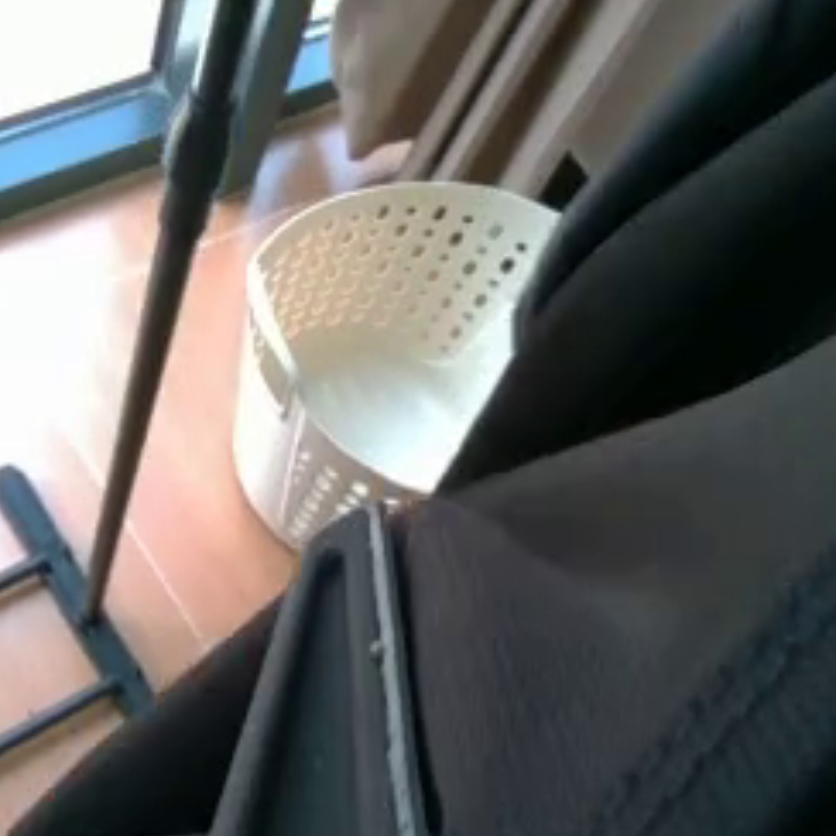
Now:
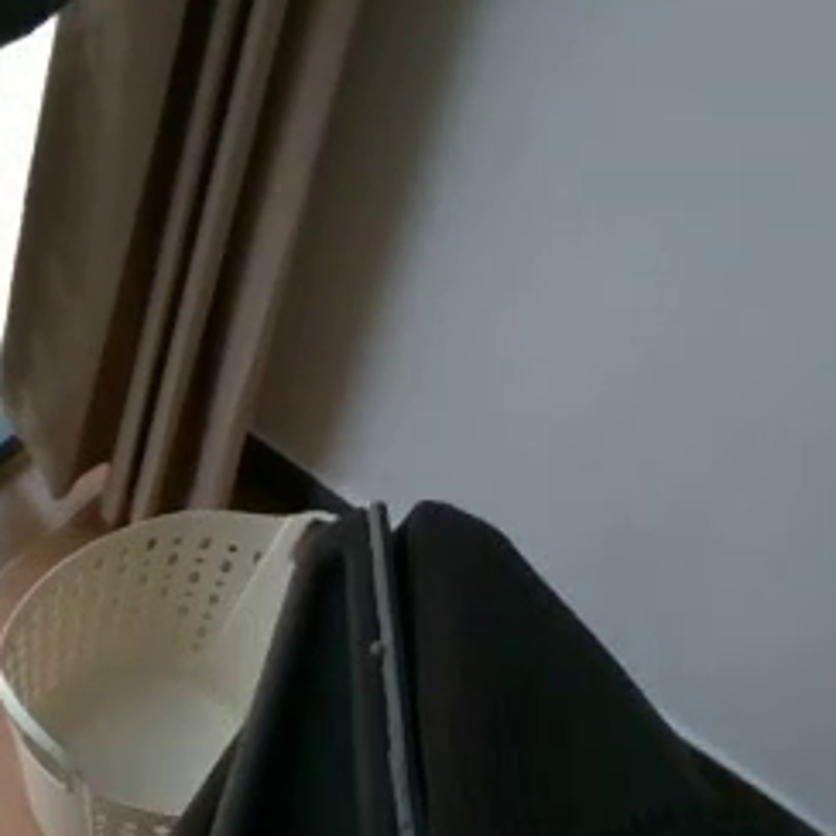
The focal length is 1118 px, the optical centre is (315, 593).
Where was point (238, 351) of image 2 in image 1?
[600, 34]
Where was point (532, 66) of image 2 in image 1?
out of view
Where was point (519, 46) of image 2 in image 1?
out of view
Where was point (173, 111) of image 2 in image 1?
out of view
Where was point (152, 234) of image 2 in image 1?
out of view
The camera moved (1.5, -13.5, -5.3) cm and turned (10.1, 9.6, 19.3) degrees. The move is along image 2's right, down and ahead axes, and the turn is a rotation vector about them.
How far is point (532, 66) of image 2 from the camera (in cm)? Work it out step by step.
Same point in image 1: out of view, so can't triangulate
Depth ≈ 116.5 cm
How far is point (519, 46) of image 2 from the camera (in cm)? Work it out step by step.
Same point in image 1: out of view, so can't triangulate
Depth ≈ 115.9 cm
